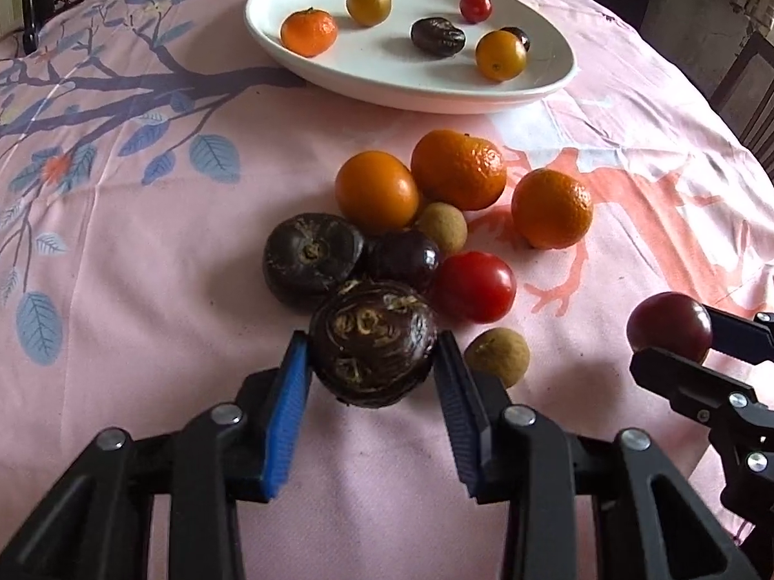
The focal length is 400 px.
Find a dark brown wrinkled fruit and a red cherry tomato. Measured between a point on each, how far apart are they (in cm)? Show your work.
Dark brown wrinkled fruit: at (372, 335), depth ≈ 10.9 cm
Red cherry tomato: at (473, 288), depth ≈ 14.5 cm
Offset in the image plane ≈ 3.9 cm
Depth offset = 14.5 - 10.9 = 3.6 cm
Straight-line distance = sqrt(offset in the image plane^2 + depth offset^2) = sqrt(3.9^2 + 3.6^2) = 5.3 cm
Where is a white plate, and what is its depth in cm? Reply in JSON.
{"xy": [376, 64], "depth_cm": 25.6}
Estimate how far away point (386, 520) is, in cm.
11.0
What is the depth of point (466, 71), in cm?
26.4
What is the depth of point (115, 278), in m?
0.15
